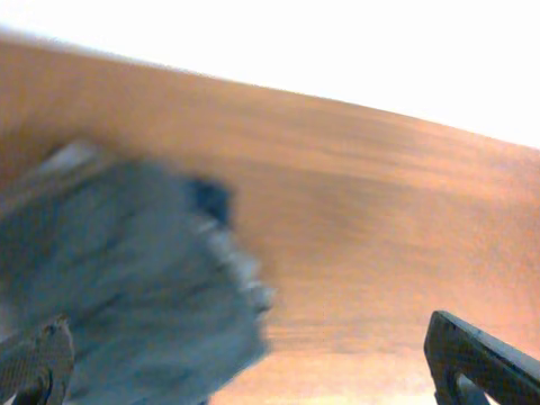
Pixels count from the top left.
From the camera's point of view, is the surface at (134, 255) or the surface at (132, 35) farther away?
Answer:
The surface at (132, 35)
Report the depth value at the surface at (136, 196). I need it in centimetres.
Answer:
Approx. 37.0 cm
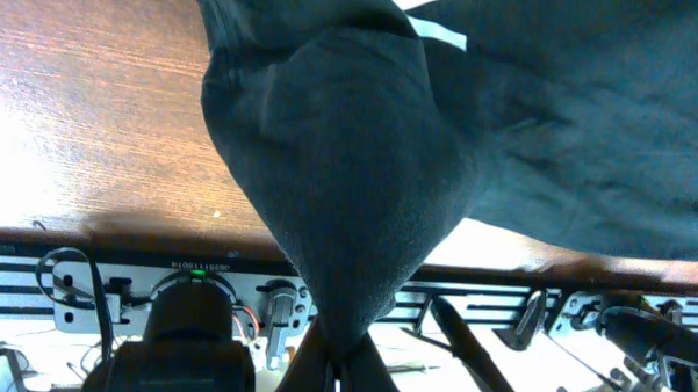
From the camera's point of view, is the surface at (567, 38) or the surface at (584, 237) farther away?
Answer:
The surface at (584, 237)
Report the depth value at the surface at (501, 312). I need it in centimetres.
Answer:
Approx. 42.3 cm
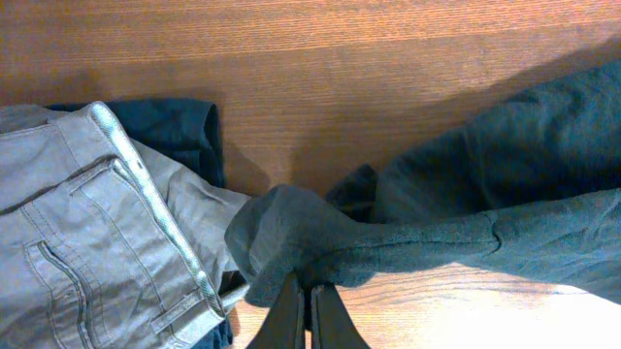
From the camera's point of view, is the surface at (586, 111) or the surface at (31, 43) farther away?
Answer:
The surface at (31, 43)
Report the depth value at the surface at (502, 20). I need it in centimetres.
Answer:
Approx. 32.0 cm
